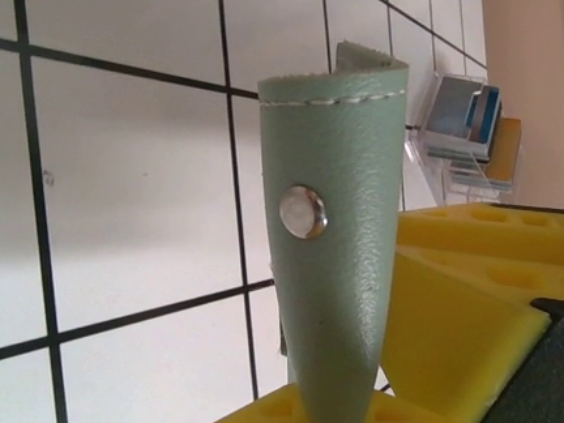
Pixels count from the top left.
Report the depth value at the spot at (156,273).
Around 0.221 m.
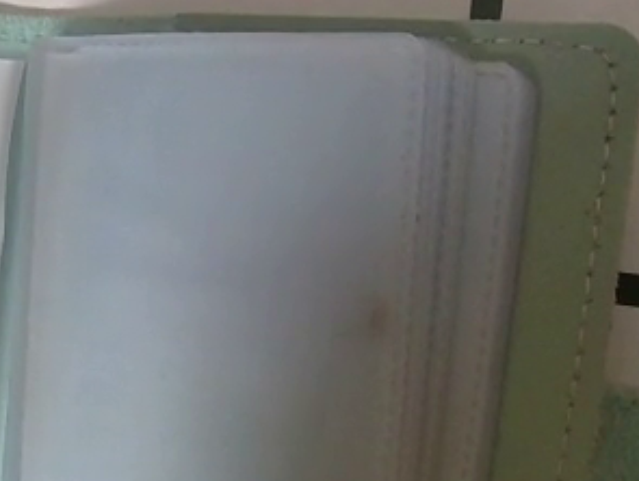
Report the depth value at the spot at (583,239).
Around 0.100 m.
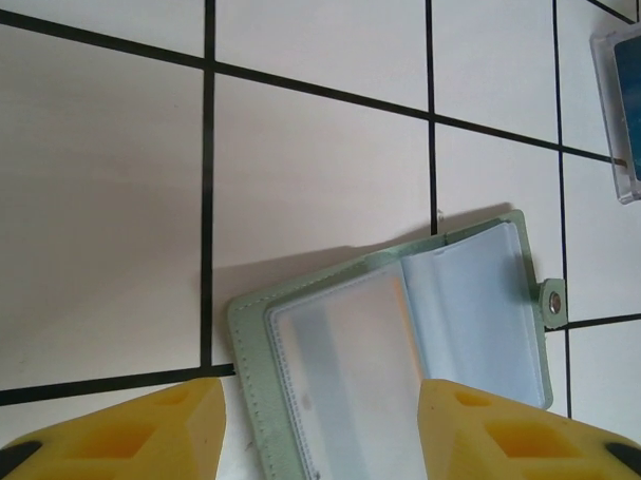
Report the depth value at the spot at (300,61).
Around 0.155 m.
